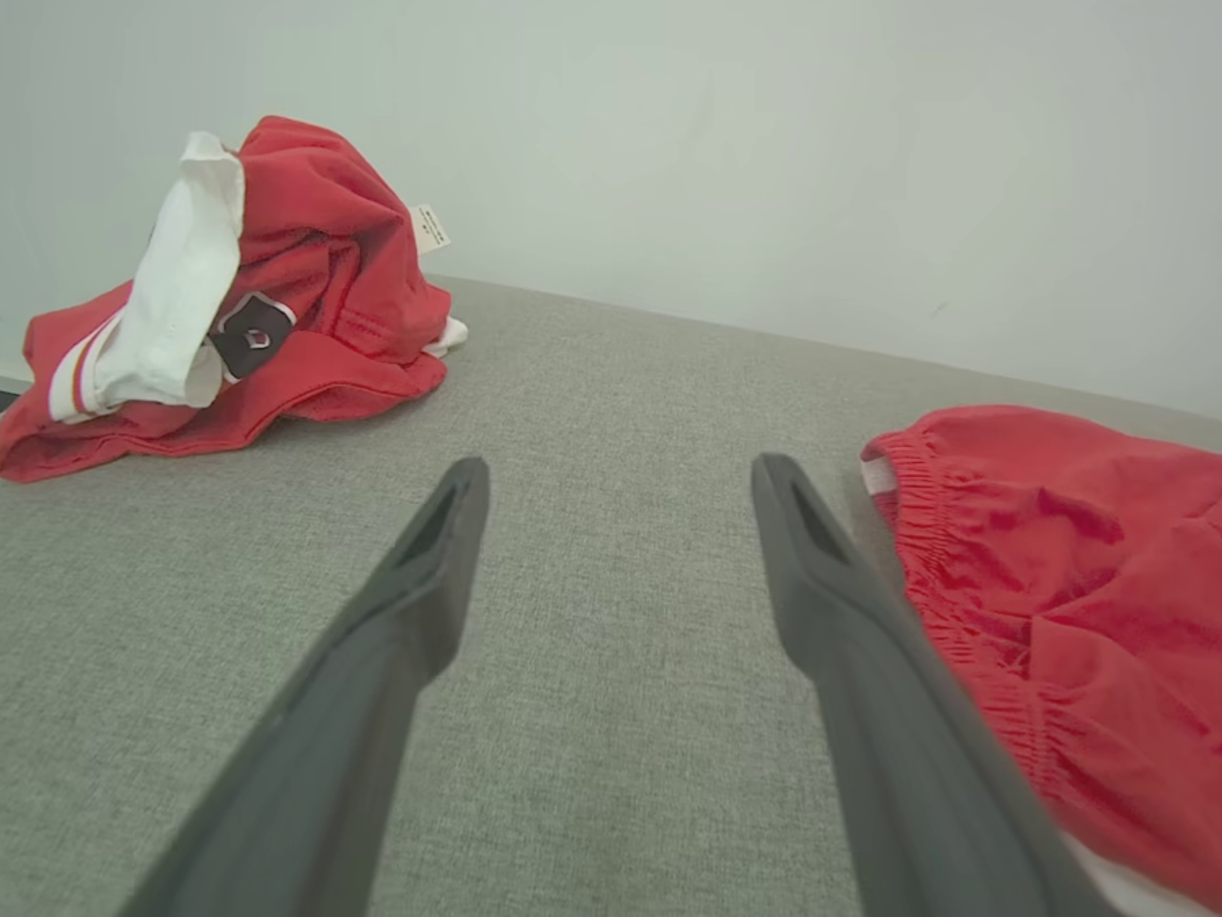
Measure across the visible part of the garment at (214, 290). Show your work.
Real size ~ 16.9 cm
Opposite edges: (26, 337), (415, 242)
Size in pixels = sqrt((415 - 26)**2 + (337 - 242)**2) = 400 px
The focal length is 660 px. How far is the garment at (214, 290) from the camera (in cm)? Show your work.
Depth = focal length * real size / size in pixels = 660 * 16.9 / 400 = 27.9 cm
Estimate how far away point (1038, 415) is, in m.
0.328
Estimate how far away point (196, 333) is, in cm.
23.5
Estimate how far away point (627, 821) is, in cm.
18.6
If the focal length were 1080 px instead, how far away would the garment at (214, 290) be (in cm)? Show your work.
Depth = focal length * real size / size in pixels = 1080 * 16.9 / 400 = 45.6 cm
